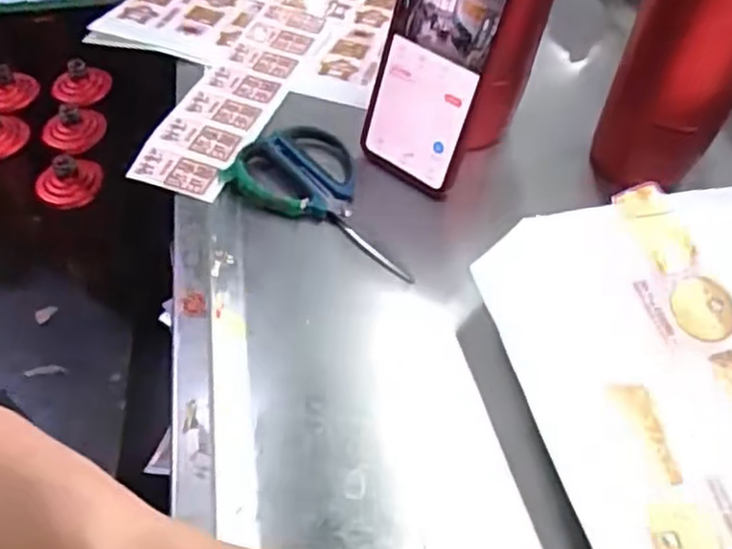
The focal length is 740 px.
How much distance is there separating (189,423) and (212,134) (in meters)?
0.254

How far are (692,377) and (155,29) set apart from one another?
503mm

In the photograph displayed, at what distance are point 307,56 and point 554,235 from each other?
306 mm

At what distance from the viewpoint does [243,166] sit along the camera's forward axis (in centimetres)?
54.5

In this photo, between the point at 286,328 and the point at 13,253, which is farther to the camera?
the point at 13,253

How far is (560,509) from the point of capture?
14.89 inches

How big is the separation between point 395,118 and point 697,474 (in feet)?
0.989

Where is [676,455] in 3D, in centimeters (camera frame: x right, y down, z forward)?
(17.0, 10.0, 41.6)

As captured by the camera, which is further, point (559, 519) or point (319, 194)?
point (319, 194)

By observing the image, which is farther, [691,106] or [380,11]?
[380,11]

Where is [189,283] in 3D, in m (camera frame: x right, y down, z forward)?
(-0.116, 0.006, 0.475)

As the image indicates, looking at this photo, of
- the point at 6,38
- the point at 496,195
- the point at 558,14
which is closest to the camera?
the point at 496,195

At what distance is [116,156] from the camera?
91.0 cm

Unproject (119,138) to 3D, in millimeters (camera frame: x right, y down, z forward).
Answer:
(-308, -169, 910)

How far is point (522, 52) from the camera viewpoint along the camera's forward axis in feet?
1.747

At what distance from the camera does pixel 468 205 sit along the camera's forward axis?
62.0cm

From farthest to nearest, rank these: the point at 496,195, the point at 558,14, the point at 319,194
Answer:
the point at 558,14 → the point at 496,195 → the point at 319,194

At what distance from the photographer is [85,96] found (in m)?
0.971

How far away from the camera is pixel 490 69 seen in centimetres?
51.4

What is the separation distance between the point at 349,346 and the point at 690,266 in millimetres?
224

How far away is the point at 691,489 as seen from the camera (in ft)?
1.329

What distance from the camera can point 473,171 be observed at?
0.606 meters

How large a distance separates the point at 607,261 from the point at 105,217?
25.78 inches
